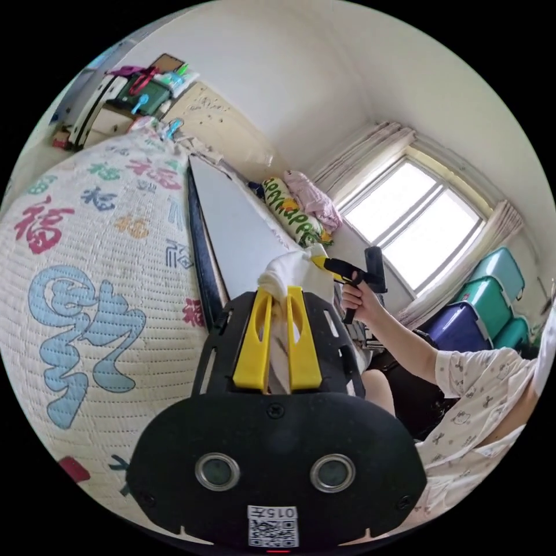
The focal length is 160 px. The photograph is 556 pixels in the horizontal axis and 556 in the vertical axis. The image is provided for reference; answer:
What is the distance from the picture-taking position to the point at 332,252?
2.41m

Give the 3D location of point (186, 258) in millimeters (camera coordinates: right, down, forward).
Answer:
(-233, -62, 358)

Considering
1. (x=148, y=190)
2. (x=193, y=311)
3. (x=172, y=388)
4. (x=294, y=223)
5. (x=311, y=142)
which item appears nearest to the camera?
(x=172, y=388)

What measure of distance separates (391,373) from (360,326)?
22.46 inches

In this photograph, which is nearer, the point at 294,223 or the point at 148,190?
the point at 148,190

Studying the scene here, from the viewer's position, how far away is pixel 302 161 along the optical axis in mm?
2621

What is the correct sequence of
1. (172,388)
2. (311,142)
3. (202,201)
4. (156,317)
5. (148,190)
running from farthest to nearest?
(311,142)
(202,201)
(148,190)
(156,317)
(172,388)

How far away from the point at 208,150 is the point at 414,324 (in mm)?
3253

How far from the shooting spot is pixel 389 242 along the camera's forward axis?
2.20 meters

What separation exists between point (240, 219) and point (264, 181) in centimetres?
200.3

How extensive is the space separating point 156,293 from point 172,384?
0.538ft

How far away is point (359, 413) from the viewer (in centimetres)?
4.3

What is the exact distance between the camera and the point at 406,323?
1468 mm

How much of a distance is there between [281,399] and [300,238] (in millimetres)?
2020

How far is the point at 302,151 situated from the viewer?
2.43 metres

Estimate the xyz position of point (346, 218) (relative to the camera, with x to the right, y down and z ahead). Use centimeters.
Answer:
(116.0, -116.4, 260.9)

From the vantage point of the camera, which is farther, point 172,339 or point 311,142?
point 311,142

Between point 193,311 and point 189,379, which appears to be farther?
point 193,311

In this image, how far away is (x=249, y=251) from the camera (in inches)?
24.43

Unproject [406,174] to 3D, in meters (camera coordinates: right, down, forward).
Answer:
(2.418, -2.087, 2.103)

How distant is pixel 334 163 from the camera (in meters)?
2.48

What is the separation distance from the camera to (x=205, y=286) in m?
0.34

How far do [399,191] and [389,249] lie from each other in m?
1.20
